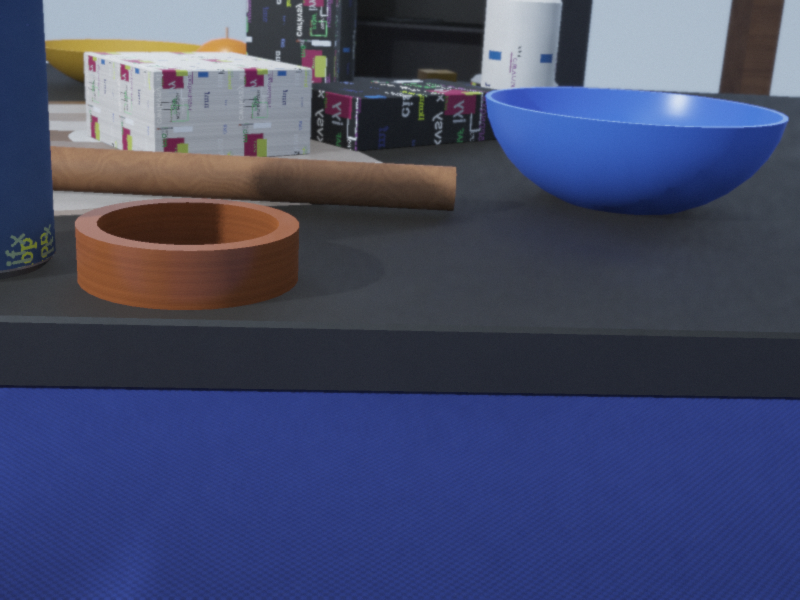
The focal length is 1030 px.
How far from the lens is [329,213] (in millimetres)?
573

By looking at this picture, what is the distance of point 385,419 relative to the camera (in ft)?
6.934

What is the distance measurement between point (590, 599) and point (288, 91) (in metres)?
1.072

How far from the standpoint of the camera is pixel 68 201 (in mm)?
565

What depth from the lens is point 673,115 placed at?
0.703 m

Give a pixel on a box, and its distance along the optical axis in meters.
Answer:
(198, 103), 0.682 meters

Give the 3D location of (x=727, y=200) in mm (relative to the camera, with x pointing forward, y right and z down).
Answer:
(667, 212, -64)

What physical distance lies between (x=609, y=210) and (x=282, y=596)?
106.0 centimetres

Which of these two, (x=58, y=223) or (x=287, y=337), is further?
(x=58, y=223)

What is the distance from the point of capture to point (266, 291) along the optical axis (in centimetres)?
41.9

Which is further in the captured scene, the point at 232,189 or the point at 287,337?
the point at 232,189

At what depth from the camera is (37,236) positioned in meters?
0.434

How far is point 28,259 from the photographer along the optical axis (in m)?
0.431

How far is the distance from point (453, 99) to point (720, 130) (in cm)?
30.0

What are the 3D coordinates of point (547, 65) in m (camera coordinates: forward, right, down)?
(0.902, 0.129, -0.205)

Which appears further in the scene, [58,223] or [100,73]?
[100,73]

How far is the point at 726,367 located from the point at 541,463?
1575mm

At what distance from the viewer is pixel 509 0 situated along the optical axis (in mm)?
881
